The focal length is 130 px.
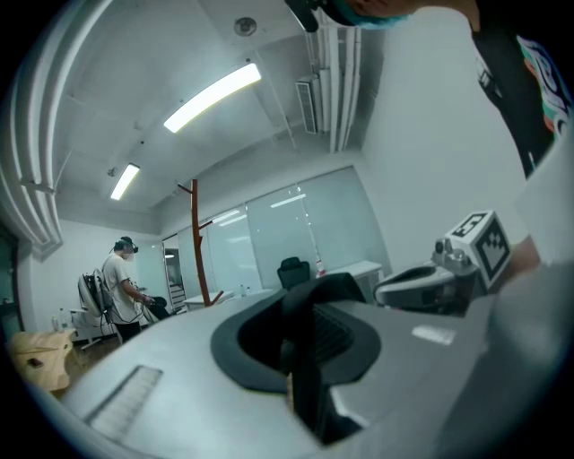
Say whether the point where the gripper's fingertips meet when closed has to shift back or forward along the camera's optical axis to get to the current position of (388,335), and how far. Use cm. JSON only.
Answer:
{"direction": "back", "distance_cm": 6.2}

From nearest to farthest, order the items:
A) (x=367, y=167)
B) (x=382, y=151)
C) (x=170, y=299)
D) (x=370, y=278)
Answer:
(x=382, y=151), (x=370, y=278), (x=367, y=167), (x=170, y=299)

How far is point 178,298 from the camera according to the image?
3.092 meters

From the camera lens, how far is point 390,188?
5.869 ft

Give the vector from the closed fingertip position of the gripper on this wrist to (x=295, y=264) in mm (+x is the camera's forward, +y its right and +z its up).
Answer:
(1993, 110, -571)

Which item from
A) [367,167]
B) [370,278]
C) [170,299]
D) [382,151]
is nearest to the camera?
[382,151]

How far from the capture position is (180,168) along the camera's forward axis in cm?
236.9

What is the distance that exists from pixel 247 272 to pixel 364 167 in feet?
10.000

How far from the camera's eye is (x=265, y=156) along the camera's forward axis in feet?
9.199

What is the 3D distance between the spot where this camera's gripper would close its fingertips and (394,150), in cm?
216.8

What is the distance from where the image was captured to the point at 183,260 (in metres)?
2.877

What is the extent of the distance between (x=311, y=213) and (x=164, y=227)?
13.908 feet

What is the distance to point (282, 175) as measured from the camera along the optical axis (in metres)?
2.636

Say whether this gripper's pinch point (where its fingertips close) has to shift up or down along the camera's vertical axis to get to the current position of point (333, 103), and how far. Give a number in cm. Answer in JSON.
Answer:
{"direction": "up", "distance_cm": 165.4}

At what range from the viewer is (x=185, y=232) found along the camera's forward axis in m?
2.993

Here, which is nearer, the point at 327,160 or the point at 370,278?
the point at 370,278

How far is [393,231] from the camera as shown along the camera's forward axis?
6.587 feet

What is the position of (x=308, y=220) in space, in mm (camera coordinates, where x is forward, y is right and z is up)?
(2387, 355, 89)

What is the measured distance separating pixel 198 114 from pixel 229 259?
245.0 centimetres

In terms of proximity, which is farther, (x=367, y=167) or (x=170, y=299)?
(x=170, y=299)

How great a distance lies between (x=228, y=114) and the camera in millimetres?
1684

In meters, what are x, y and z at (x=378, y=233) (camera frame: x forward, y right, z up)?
(2.087, 1.574, -0.149)

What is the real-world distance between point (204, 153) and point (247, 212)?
1503 mm

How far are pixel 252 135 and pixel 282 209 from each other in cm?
153.5

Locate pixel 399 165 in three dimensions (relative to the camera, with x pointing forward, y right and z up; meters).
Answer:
(1.399, 1.469, 0.789)

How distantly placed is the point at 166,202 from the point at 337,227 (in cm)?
487.0
